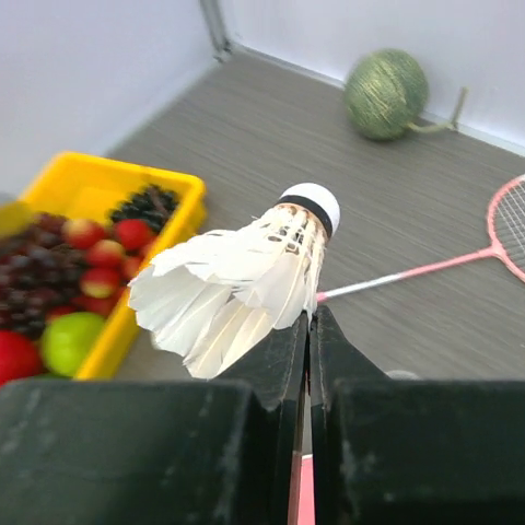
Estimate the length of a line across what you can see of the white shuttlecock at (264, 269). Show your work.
Actual size ≈ 7.6 cm
Edge pixels: (151, 335), (336, 228)
Size in pixels = √((336 - 151)² + (335 - 228)²) = 214 px
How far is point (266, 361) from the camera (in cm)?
9.2
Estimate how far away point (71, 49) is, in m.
0.66
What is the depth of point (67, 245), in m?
0.52
